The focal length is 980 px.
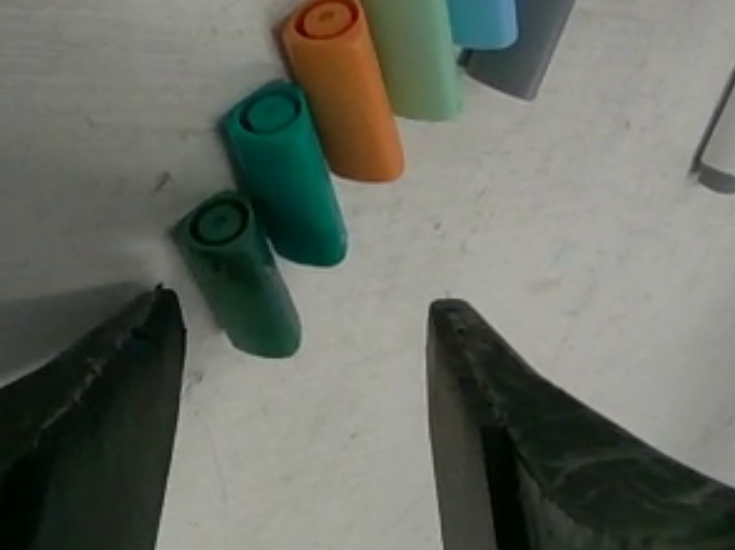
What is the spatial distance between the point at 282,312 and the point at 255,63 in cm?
4.2

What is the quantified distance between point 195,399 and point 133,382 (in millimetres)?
55

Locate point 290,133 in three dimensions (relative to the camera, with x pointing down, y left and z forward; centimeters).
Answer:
(-2.0, 1.1, 13.6)

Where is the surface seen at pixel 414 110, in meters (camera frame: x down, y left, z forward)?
(-0.026, -0.007, 0.153)

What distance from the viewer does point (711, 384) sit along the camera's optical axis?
0.389 meters

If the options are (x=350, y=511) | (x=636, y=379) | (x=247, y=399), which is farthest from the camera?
(x=636, y=379)

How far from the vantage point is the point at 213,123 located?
13.9 cm

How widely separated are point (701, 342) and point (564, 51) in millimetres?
191

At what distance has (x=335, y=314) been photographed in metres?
0.188

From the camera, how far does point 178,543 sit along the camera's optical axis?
20.0 centimetres

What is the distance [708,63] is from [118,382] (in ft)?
0.560

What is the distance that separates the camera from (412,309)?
207 mm

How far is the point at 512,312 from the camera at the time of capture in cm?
23.7

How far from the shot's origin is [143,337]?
0.126 meters

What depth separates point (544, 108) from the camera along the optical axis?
19.3cm

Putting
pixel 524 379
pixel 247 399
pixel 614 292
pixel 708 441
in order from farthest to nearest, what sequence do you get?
pixel 708 441
pixel 614 292
pixel 247 399
pixel 524 379

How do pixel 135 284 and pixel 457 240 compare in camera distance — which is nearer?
pixel 135 284

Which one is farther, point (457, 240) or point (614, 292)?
point (614, 292)

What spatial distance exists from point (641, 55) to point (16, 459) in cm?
16.4

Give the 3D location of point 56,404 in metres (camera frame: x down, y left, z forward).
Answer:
(0.013, 0.031, 0.098)

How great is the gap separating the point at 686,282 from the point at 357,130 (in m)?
0.189

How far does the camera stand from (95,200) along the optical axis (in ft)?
0.438

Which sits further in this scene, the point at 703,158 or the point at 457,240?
the point at 703,158
